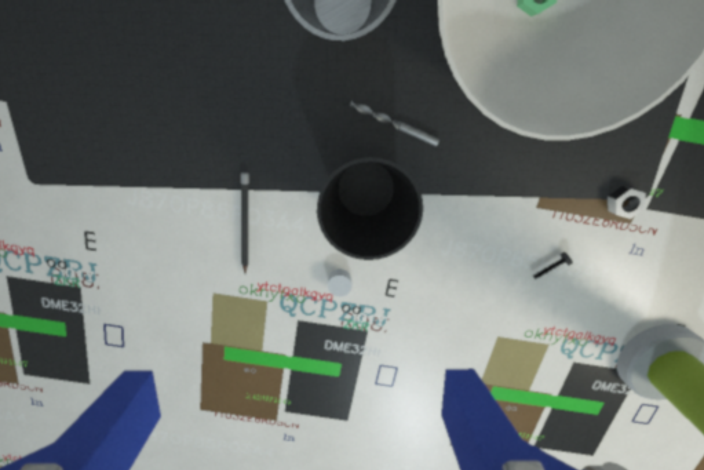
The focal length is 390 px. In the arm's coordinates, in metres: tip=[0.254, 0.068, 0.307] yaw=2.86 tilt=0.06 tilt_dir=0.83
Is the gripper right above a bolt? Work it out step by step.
Bolt: at (554, 265)
Where the gripper would land: (334, 181)
Offset right in the picture ≈ 0.222 m
Offset up in the picture ≈ -0.093 m
Picture right, in the arm's axes = (cos(yaw), sin(yaw)) = (cos(2.86), sin(2.86)) = (-0.961, 0.278)
Picture up, in the arm's axes = (-sin(yaw), cos(yaw)) = (-0.278, -0.961)
Move = offset right × picture right + offset up × picture up = 0.222 × (-0.961, 0.278) + (-0.093) × (-0.278, -0.961) = (-0.187, 0.151) m
Target = tip + move = (0.254, 0.068) + (-0.187, 0.151) = (0.067, 0.219) m
Length of the move = √((-0.187)² + 0.151²) = 0.240 m
Lined up (within 0.02 m)? 0.240 ≥ 0.02, so no
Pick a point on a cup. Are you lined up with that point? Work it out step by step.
Cup: at (369, 208)
Where the gripper would land: (334, 181)
Offset right in the picture ≈ 0.033 m
Offset up in the picture ≈ -0.036 m
Picture right, in the arm's axes = (cos(yaw), sin(yaw)) = (cos(2.86), sin(2.86)) = (-0.961, 0.278)
Picture up, in the arm's axes = (-sin(yaw), cos(yaw)) = (-0.278, -0.961)
Move = offset right × picture right + offset up × picture up = 0.033 × (-0.961, 0.278) + (-0.036) × (-0.278, -0.961) = (-0.022, 0.044) m
Target = tip + move = (0.254, 0.068) + (-0.022, 0.044) = (0.232, 0.112) m
Length of the move = √((-0.022)² + 0.044²) = 0.049 m
Lined up (within 0.02 m)? 0.049 ≥ 0.02, so no
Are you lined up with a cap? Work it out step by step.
Cap: at (339, 283)
Where the gripper would land: (334, 181)
Offset right in the picture ≈ 0.003 m
Offset up in the picture ≈ -0.112 m
Picture right, in the arm's axes = (cos(yaw), sin(yaw)) = (cos(2.86), sin(2.86)) = (-0.961, 0.278)
Picture up, in the arm's axes = (-sin(yaw), cos(yaw)) = (-0.278, -0.961)
Move = offset right × picture right + offset up × picture up = 0.003 × (-0.961, 0.278) + (-0.112) × (-0.278, -0.961) = (0.028, 0.108) m
Target = tip + move = (0.254, 0.068) + (0.028, 0.108) = (0.282, 0.176) m
Length of the move = √(0.028² + 0.108²) = 0.112 m
Lined up (within 0.02 m)? 0.112 ≥ 0.02, so no
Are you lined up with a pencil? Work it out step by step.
Pencil: at (244, 221)
Where the gripper would land: (334, 181)
Offset right in the picture ≈ -0.090 m
Offset up in the picture ≈ -0.048 m
Picture right, in the arm's axes = (cos(yaw), sin(yaw)) = (cos(2.86), sin(2.86)) = (-0.961, 0.278)
Picture up, in the arm's axes = (-sin(yaw), cos(yaw)) = (-0.278, -0.961)
Move = offset right × picture right + offset up × picture up = -0.090 × (-0.961, 0.278) + (-0.048) × (-0.278, -0.961) = (0.100, 0.021) m
Target = tip + move = (0.254, 0.068) + (0.100, 0.021) = (0.354, 0.089) m
Length of the move = √(0.100² + 0.021²) = 0.102 m
Lined up (within 0.02 m)? 0.102 ≥ 0.02, so no
